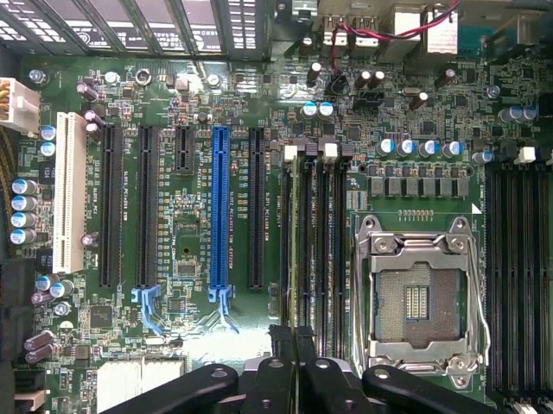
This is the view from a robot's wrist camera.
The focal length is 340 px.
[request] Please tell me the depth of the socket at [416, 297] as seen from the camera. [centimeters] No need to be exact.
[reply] 20 cm
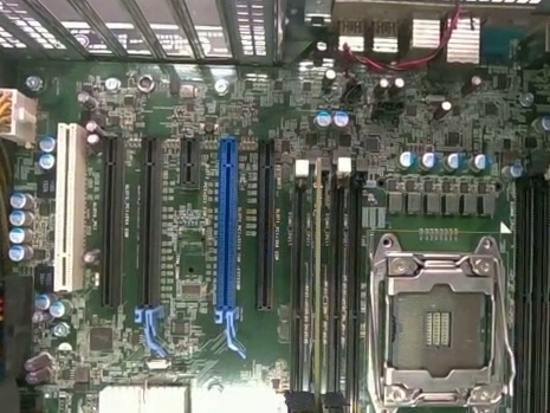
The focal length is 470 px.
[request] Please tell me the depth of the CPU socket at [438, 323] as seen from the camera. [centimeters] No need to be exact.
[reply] 25 cm
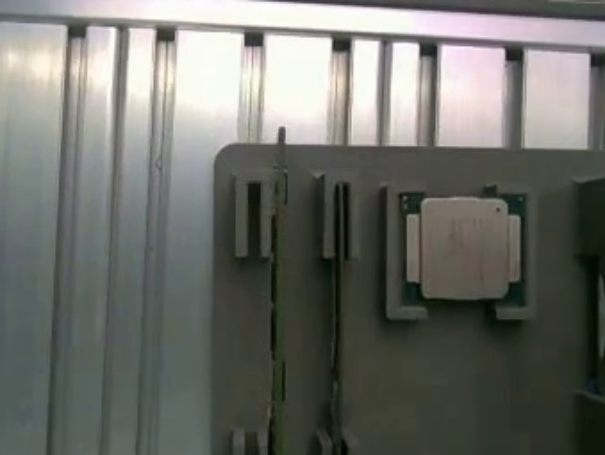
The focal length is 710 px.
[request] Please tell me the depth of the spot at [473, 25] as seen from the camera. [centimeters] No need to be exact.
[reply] 33 cm
